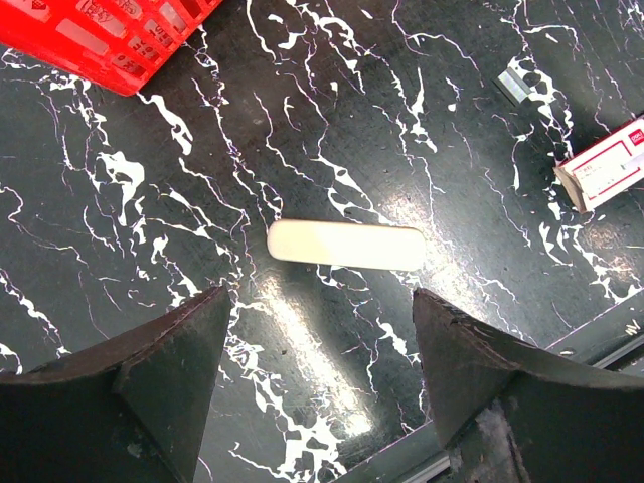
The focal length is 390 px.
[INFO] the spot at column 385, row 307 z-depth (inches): 11.9
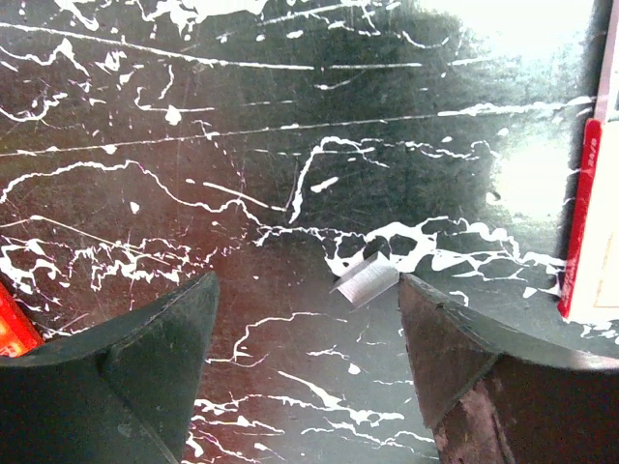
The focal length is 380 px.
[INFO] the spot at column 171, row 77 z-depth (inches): 5.5
